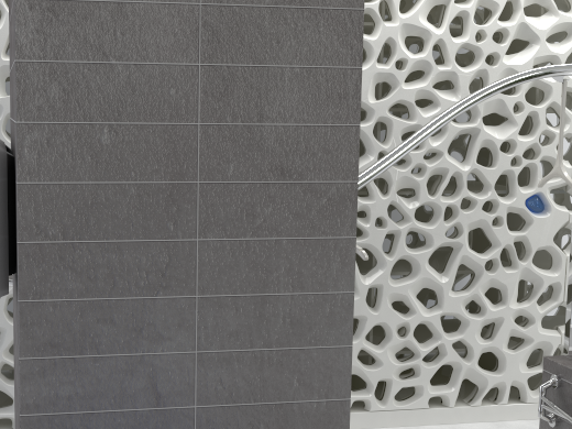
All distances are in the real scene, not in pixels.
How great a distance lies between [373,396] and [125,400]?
142 inches

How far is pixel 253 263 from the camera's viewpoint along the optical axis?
2.29m

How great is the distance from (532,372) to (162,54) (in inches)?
172

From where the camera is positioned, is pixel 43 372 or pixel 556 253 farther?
pixel 556 253

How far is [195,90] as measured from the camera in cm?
221

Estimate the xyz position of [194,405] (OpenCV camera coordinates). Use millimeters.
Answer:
(-217, 452, 2290)

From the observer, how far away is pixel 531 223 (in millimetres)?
5872

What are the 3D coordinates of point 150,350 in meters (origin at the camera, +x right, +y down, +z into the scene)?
(-0.32, 0.32, 2.24)

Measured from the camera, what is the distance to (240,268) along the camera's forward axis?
90.0 inches

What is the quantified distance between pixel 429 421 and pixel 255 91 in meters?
3.98

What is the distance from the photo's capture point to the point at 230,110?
2.24 metres

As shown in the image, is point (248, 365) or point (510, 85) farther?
point (510, 85)

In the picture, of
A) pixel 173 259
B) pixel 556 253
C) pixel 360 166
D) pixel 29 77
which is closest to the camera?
pixel 29 77

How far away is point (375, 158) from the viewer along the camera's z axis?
18.2 feet

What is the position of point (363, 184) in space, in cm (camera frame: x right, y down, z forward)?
(34, -13, 445)

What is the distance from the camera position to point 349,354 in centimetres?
239

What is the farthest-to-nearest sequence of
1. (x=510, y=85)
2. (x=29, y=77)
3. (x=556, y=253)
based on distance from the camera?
1. (x=556, y=253)
2. (x=510, y=85)
3. (x=29, y=77)

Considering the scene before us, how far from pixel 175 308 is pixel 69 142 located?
0.45 meters

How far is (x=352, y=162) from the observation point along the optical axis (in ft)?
7.67

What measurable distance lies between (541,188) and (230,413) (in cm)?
393

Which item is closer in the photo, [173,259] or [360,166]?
[173,259]

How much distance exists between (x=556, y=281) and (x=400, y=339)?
1016 mm

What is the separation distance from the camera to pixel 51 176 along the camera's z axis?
7.01ft
